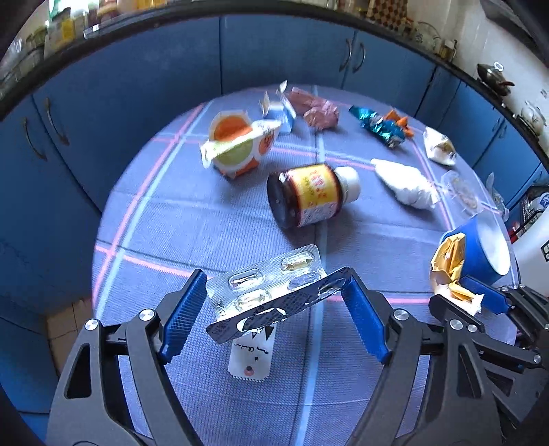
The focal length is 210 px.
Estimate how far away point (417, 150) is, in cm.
25.9
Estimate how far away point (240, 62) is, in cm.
33.2
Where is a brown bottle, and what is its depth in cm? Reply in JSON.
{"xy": [305, 196], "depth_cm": 13.5}
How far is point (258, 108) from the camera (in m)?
0.266
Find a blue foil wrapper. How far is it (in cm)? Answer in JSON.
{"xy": [386, 129], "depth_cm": 24.0}
